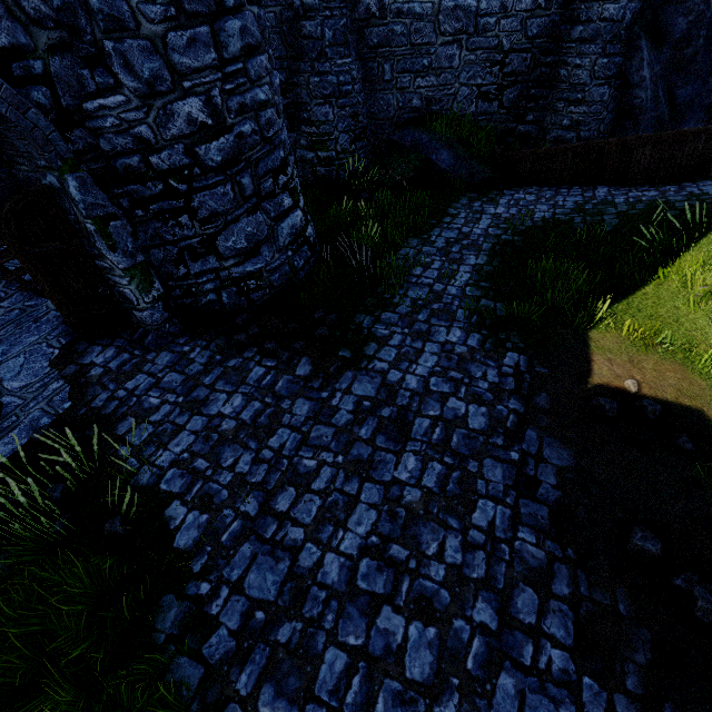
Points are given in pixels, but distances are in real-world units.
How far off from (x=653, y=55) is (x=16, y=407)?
58.0ft

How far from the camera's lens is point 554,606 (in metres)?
3.48

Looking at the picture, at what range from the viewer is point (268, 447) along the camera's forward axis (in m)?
4.91

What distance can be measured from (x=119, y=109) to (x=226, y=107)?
151 centimetres

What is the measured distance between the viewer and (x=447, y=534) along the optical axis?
3.93 metres

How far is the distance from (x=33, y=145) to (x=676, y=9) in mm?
16079

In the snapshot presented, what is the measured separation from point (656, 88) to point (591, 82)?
1889mm

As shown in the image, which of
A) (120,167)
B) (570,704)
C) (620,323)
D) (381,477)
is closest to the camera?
(570,704)

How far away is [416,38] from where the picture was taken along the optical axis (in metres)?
10.8

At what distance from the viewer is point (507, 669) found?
3.14 m

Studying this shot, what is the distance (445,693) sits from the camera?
120 inches

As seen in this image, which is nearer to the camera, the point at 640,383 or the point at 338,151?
the point at 640,383

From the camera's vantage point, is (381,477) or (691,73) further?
(691,73)

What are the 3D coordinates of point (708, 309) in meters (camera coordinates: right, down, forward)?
(6.02, -0.79, 6.09)

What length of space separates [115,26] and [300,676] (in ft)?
24.5

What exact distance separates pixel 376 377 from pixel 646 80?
42.7 ft

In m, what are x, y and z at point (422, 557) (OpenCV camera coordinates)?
(0.71, 2.16, 3.80)

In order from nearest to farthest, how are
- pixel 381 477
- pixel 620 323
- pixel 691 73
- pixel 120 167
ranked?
1. pixel 381 477
2. pixel 120 167
3. pixel 620 323
4. pixel 691 73

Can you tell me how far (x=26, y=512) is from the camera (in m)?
4.40

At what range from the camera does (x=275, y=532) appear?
4117mm

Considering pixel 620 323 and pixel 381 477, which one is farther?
pixel 620 323

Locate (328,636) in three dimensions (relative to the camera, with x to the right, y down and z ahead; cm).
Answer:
(-26, 265, 336)

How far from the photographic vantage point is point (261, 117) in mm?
6160
